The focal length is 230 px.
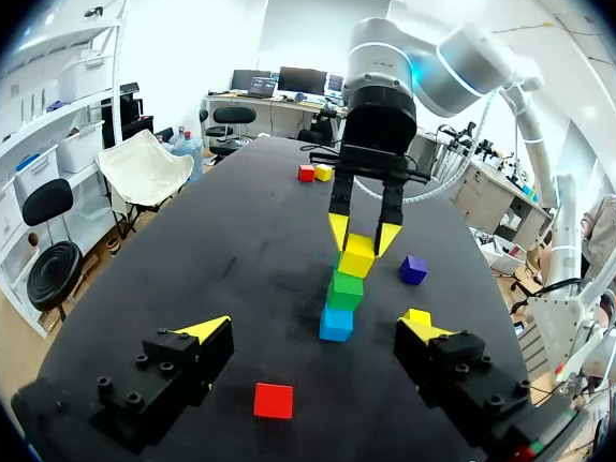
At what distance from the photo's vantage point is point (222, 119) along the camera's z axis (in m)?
1.406

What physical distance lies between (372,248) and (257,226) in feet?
0.680

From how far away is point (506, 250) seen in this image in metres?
1.599

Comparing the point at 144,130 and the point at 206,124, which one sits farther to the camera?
the point at 206,124

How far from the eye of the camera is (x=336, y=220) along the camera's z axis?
0.225 metres

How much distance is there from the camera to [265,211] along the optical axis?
40.3 centimetres

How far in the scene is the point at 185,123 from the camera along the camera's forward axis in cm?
213.7

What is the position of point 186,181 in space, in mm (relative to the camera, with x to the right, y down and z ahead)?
(-767, -315, 1255)

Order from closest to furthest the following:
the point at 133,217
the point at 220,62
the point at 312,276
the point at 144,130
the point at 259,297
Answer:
the point at 259,297 < the point at 312,276 < the point at 144,130 < the point at 133,217 < the point at 220,62

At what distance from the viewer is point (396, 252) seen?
371mm

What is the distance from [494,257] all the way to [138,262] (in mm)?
2283

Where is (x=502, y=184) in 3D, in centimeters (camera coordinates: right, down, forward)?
(169.8, -42.5, 140.2)

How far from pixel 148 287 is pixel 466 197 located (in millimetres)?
2320

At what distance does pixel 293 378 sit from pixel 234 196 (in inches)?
13.67

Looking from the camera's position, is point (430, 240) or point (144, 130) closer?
point (430, 240)

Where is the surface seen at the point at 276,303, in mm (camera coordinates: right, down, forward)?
(-38, 87, 258)

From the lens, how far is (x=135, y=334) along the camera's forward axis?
0.589 feet

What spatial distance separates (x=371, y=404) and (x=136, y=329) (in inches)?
10.59

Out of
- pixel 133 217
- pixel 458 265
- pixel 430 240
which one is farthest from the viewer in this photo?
pixel 133 217

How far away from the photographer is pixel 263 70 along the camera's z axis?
2.720 metres

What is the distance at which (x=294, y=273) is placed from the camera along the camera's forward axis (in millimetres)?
301

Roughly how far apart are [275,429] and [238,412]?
0.037 meters
